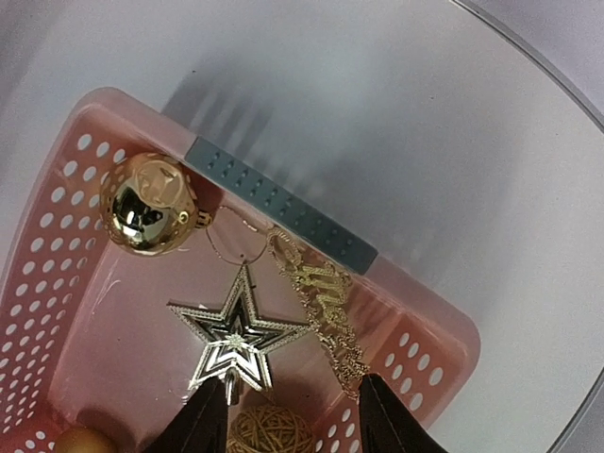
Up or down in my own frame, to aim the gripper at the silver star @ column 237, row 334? down
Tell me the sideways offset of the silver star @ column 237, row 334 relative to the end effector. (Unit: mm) 35mm to the left
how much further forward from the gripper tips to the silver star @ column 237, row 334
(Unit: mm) about 84mm
